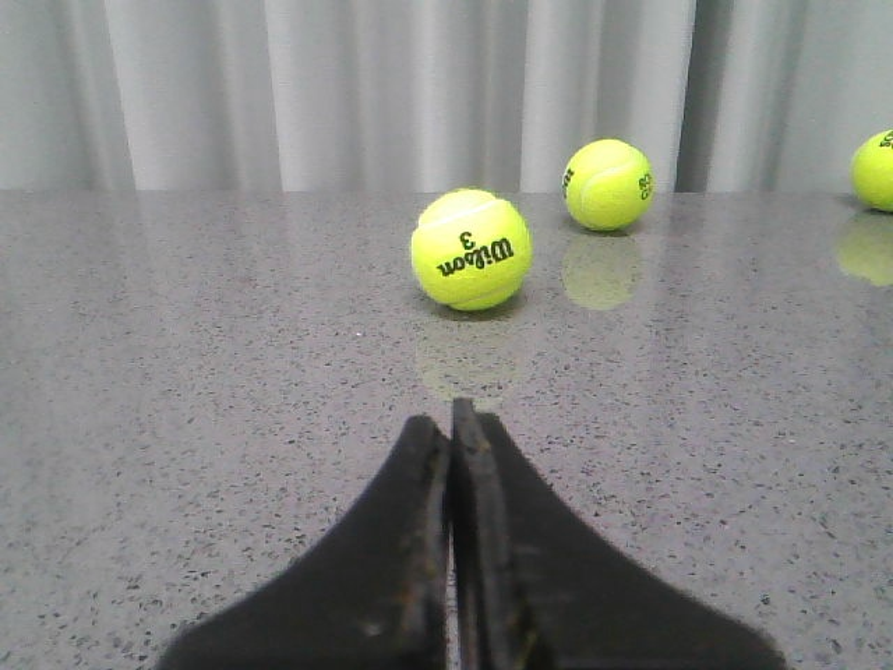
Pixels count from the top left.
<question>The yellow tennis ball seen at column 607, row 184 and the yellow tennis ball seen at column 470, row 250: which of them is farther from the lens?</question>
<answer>the yellow tennis ball seen at column 607, row 184</answer>
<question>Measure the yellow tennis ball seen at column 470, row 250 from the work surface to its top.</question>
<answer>6.3cm</answer>
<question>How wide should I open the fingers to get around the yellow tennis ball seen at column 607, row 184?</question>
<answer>6.5cm</answer>
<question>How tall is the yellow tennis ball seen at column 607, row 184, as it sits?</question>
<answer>6.2cm</answer>
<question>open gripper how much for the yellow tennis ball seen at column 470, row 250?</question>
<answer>6.3cm</answer>
